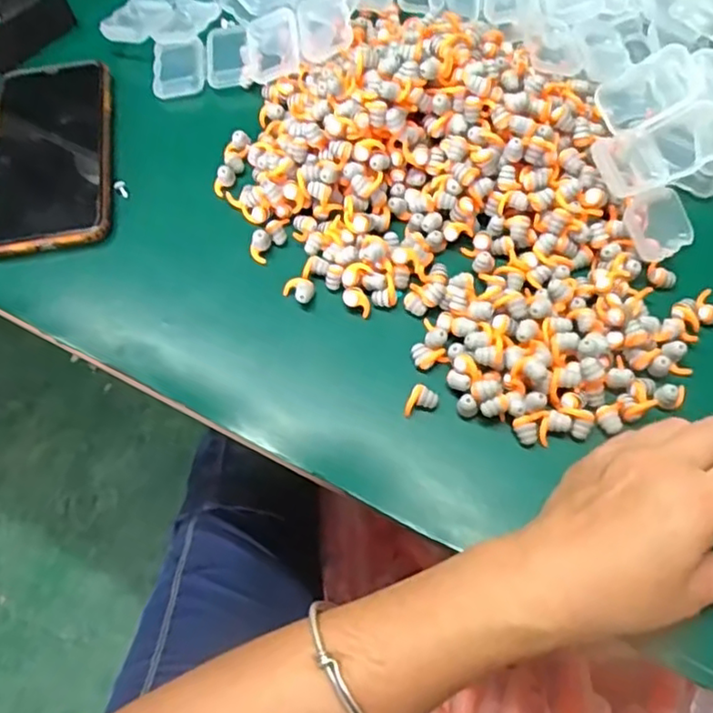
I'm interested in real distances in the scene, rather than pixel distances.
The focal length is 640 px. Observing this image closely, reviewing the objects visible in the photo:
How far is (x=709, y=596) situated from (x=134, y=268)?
347 millimetres

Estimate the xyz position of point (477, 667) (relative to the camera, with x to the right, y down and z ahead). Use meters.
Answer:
(0.048, 0.123, 0.253)

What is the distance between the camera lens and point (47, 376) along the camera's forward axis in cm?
111.7

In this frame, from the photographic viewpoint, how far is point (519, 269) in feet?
1.217

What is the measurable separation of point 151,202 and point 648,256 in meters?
0.306

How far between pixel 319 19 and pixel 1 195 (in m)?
0.243

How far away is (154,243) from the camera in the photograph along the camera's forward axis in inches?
15.52

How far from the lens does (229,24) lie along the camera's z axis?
475 millimetres

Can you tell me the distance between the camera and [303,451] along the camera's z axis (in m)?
0.335

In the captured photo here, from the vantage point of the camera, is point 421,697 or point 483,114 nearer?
point 421,697

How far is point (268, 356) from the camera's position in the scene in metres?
0.359

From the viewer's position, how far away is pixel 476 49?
39.1 cm

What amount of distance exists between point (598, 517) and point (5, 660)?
101.0 centimetres

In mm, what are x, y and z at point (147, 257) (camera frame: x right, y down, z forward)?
(-128, -60, 391)

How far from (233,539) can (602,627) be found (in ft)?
0.980

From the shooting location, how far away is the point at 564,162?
1.232 ft

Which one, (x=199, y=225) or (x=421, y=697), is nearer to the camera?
(x=421, y=697)

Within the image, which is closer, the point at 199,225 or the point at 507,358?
the point at 507,358

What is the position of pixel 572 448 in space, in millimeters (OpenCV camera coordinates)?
(113, 48, 333)

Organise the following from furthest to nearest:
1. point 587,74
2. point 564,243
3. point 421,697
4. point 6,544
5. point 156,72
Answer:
point 6,544
point 156,72
point 587,74
point 564,243
point 421,697

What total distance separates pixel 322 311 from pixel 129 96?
0.221 metres

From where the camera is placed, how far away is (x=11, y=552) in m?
1.003

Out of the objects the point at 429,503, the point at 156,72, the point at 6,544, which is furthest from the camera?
the point at 6,544
